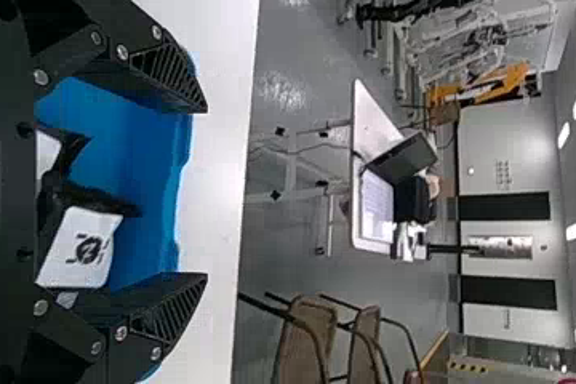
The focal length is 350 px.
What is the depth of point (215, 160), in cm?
49.8
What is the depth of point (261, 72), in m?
1.882
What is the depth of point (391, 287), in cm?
394.7
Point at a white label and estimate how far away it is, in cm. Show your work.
Pixel: (77, 263)
Endpoints: (70, 286), (89, 210)
Span in the image = √((89 − 70)² + (286 − 210)²) = 78 px
True span ≈ 6.8 cm
Depth = focal length × true span / span in the image = 350 × 6.8 / 78 = 30.5 cm
